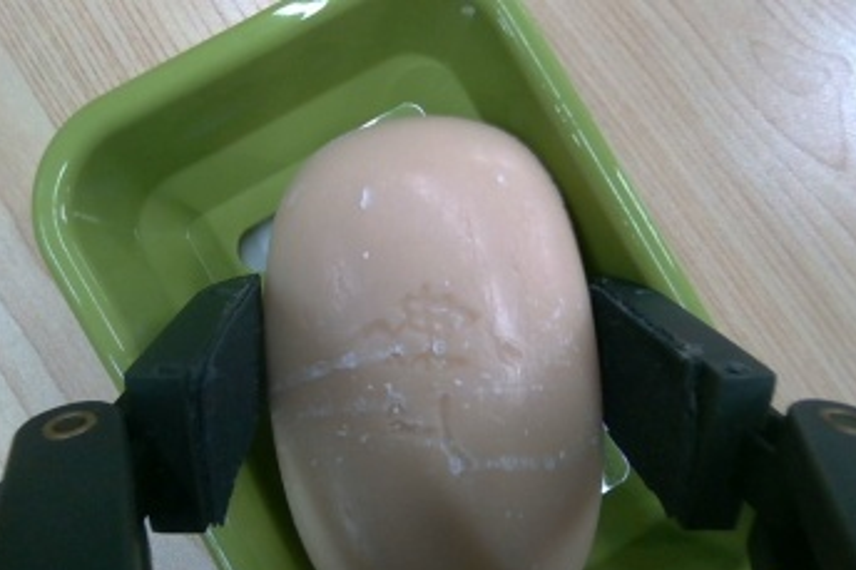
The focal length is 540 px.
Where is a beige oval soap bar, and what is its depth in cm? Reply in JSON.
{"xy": [434, 352], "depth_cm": 7.8}
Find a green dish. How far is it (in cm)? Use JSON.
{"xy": [170, 165], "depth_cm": 10.2}
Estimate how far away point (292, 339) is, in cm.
8.5
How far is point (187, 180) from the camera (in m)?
0.107
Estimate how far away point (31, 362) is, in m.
0.120
